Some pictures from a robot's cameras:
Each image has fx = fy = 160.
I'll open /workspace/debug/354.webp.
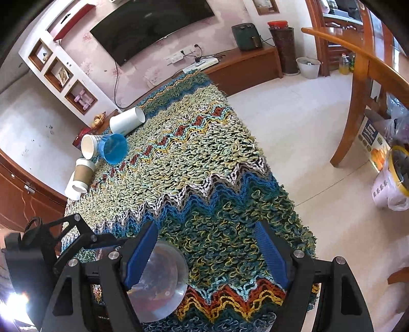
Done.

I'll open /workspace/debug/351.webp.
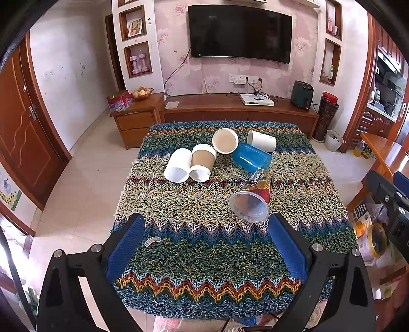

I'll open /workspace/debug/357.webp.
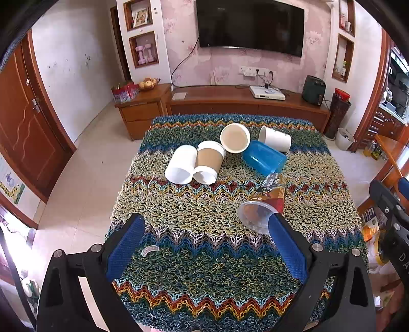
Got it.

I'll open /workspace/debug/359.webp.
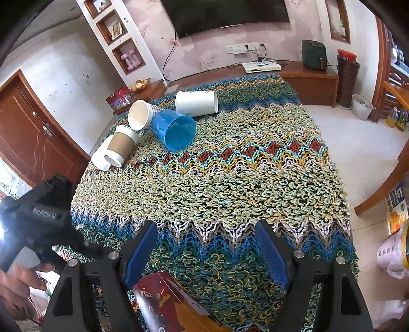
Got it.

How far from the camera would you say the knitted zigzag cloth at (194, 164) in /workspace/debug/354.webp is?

About 0.229 metres.

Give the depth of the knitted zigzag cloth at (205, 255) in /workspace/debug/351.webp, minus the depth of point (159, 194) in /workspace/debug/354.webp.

0.058 metres.

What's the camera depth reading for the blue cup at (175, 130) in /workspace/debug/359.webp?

About 0.275 metres.

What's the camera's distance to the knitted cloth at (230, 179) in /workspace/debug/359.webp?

About 0.229 metres.

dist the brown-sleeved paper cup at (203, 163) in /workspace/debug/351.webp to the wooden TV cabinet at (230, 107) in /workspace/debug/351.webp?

About 1.151 metres.

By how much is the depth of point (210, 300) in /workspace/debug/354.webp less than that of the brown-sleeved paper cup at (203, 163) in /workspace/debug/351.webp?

0.256 metres.

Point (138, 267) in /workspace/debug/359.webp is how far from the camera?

About 0.073 metres.

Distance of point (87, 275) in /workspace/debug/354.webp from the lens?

About 0.053 metres.

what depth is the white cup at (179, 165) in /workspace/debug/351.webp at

About 0.392 metres.

